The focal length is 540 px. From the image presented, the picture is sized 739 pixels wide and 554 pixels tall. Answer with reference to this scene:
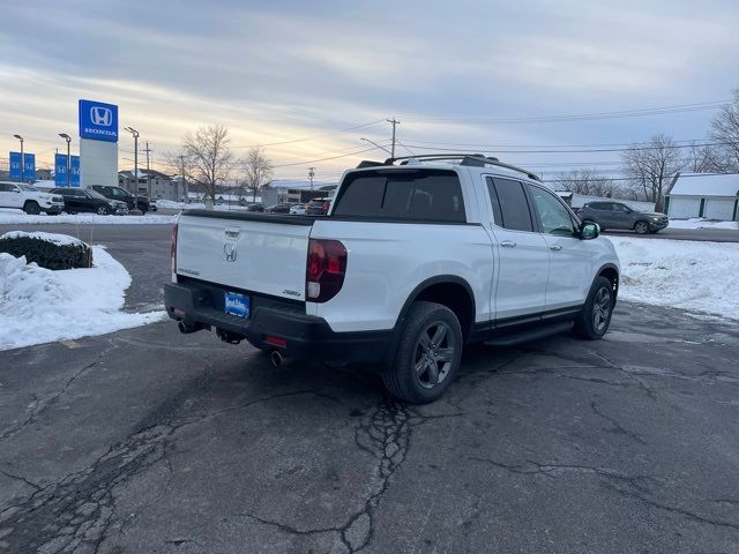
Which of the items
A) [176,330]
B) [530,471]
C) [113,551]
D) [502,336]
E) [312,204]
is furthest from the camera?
[312,204]

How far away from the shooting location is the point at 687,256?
13.5 meters

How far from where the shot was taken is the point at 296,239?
3.71 meters

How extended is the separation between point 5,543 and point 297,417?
1.96m

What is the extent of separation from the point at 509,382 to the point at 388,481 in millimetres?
2280

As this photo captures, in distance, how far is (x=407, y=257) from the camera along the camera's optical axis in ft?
13.2

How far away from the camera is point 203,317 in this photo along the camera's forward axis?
4.34 m

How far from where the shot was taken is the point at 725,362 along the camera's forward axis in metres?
6.26

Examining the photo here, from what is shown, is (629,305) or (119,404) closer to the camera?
(119,404)

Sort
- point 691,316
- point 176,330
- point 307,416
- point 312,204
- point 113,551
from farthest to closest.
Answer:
point 312,204
point 691,316
point 176,330
point 307,416
point 113,551

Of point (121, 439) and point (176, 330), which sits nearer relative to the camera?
point (121, 439)

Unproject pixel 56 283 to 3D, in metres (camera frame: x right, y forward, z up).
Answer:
(-4.16, 7.18, -0.08)

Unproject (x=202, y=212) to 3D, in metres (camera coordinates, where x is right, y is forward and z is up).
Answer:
(-1.40, 4.54, 0.54)

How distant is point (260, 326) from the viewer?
151 inches

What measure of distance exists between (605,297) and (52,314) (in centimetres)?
703

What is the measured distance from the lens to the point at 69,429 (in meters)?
3.82

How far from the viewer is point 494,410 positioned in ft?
14.5

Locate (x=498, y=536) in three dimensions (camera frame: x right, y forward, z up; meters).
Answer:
(0.66, 2.76, -1.32)

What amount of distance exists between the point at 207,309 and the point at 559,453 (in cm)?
288

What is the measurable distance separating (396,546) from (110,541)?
1.38 meters

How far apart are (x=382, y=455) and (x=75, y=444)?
6.71 ft

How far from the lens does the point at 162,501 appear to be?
2.96 m

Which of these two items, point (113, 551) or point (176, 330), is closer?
point (113, 551)
